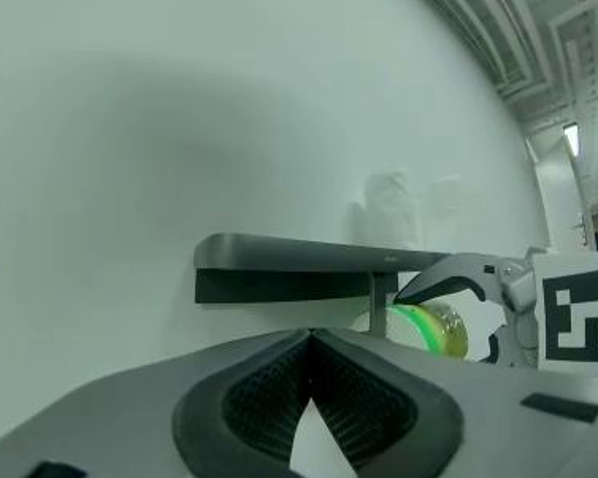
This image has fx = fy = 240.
Q1. Tell me the distance between the camera and pixel (x=308, y=292).
A1. 26.2 cm

Q2. Give the 3D distance separating pixel (x=308, y=292) and pixel (x=210, y=258).
A2. 14.7 cm

Q3. Guess how far pixel (x=210, y=258) is from the lens.
A3. 13.8 cm

Q4. If I'm looking through this camera, how far away is pixel (x=348, y=105)?
A4. 34.3 cm

Q5. How far does pixel (x=365, y=115) sit from pixel (x=273, y=172)?
A5. 22.1 cm

Q6. Distance, pixel (x=137, y=129) to pixel (x=348, y=105)?
A6. 30.2 cm

Q7. What's the distance to pixel (x=273, y=172) from the camera position?
A7. 25.9 cm

Q8. I'd like to know which is nearer the camera: pixel (x=137, y=129) or pixel (x=365, y=115).
A8. pixel (x=137, y=129)

